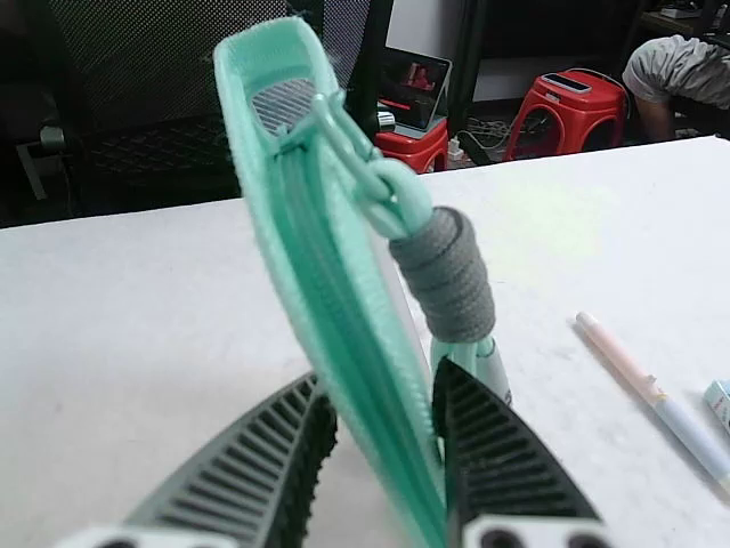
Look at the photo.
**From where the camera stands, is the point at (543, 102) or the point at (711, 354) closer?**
The point at (711, 354)

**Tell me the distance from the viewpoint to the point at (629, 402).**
Around 32 cm

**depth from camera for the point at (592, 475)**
Around 28 cm

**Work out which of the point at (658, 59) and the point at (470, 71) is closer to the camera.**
The point at (658, 59)

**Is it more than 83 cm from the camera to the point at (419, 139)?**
Yes

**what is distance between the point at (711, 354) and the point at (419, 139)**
Around 99 cm

